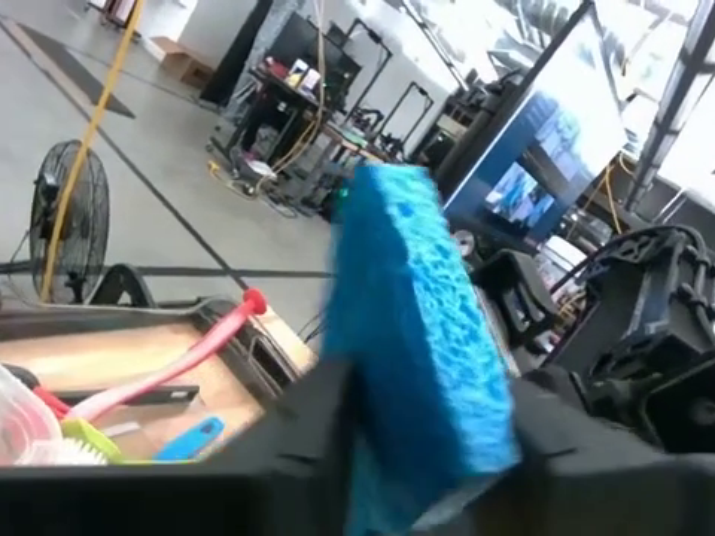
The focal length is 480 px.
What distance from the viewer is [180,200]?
317.3 centimetres

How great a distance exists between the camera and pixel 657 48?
394.4 centimetres

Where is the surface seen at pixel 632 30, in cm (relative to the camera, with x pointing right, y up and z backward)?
(225.7, 195.2, -399.2)

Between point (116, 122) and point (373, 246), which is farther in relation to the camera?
point (116, 122)

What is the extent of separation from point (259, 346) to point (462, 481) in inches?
21.71

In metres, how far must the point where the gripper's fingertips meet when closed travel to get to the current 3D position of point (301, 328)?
2.675

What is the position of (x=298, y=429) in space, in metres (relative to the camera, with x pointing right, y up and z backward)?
(-0.008, -0.022, -0.067)

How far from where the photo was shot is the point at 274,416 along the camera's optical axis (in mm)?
71

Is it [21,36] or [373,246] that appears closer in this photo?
[373,246]

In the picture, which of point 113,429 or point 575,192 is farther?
point 575,192

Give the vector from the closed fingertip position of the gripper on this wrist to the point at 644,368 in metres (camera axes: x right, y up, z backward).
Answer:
(0.143, -0.033, -0.144)

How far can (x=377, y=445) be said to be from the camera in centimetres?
9.0

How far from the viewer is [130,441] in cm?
40.3

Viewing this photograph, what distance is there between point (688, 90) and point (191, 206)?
10.451ft

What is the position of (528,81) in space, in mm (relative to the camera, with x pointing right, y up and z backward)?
(296, 325, -843)

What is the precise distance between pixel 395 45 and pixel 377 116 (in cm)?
76.9

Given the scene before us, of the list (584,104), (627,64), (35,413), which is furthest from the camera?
(627,64)

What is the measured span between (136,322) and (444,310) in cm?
51.8

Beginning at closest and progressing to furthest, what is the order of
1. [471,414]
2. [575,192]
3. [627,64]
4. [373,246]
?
[471,414] → [373,246] → [575,192] → [627,64]

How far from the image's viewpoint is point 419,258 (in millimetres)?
84

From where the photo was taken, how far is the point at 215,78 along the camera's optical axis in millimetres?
5568

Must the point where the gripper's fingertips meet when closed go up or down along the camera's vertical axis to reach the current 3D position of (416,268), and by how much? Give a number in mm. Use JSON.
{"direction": "up", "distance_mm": 20}

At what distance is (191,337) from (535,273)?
470 millimetres

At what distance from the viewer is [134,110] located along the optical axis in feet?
13.355

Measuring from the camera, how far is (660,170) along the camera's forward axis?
431.8cm

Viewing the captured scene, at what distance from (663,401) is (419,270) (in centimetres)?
13.3

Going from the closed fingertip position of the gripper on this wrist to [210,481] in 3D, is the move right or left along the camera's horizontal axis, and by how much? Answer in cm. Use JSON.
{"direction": "left", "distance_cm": 1.8}
